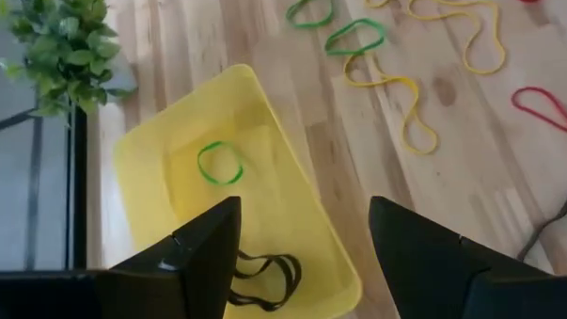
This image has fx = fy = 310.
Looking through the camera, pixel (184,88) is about 42 centimetres away.
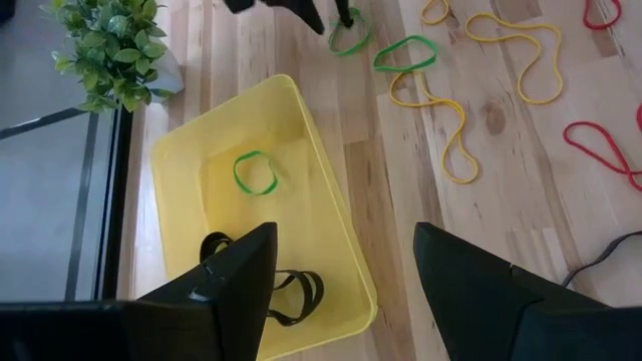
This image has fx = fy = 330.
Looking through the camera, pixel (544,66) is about 31 centimetres away.
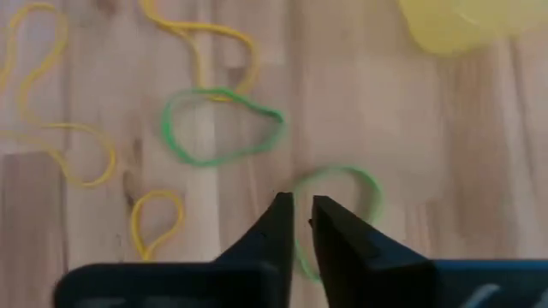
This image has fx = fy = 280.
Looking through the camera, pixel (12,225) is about 16 centimetres away.
